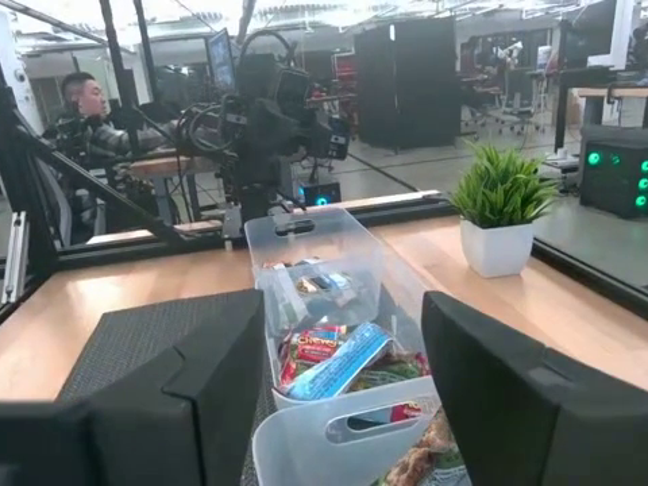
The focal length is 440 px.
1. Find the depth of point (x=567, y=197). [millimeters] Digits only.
3659
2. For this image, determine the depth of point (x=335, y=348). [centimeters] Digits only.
31.7
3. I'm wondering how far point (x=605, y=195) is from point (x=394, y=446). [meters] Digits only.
3.724
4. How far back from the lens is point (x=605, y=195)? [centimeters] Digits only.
331.5
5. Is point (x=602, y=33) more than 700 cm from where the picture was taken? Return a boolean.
false
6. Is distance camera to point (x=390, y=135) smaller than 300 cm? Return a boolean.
false
